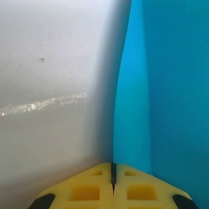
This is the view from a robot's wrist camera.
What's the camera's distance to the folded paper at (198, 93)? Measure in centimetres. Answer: 9.1 cm
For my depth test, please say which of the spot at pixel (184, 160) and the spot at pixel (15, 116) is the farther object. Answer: the spot at pixel (184, 160)
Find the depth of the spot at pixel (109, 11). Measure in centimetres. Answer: 9.3 cm
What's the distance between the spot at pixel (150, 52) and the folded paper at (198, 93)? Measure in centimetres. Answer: 3.3 cm
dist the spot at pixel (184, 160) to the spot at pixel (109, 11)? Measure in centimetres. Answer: 8.5 cm
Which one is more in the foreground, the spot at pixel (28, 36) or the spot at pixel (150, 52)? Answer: the spot at pixel (28, 36)
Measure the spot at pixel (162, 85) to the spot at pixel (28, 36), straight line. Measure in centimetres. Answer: 6.7 cm
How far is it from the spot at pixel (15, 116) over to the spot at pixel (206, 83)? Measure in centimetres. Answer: 8.4 cm
